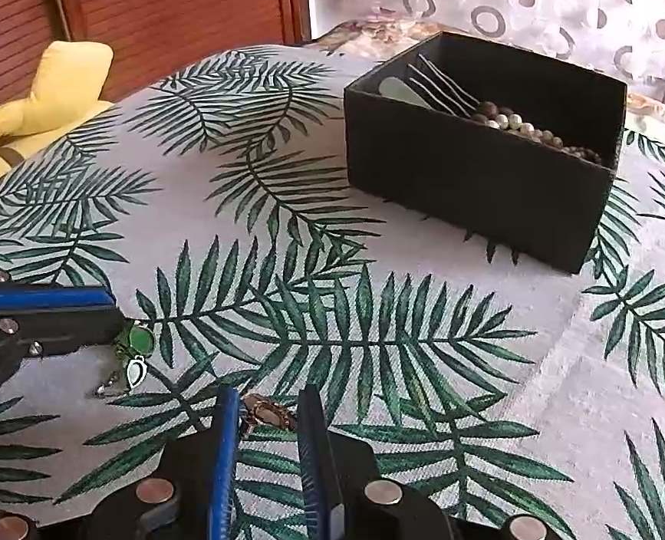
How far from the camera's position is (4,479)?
130mm

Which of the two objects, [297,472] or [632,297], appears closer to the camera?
[297,472]

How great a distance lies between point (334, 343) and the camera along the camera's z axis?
177 millimetres

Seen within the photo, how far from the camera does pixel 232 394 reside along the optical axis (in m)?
0.112

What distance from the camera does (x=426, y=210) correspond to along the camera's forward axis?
229 millimetres

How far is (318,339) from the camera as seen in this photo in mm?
178

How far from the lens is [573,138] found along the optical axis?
0.866ft

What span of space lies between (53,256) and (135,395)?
0.110 meters

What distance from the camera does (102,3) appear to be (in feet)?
2.470

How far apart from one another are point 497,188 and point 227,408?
0.149 m

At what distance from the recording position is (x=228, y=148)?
288 millimetres

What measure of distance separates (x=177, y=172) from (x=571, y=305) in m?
0.227

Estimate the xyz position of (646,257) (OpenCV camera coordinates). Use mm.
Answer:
(164, -8, 205)

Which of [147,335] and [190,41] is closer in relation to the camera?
[147,335]

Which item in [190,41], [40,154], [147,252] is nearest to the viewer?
[147,252]

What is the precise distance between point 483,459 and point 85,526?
121 millimetres

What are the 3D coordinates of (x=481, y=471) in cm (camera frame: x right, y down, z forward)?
(5.0, 6.3, 13.7)
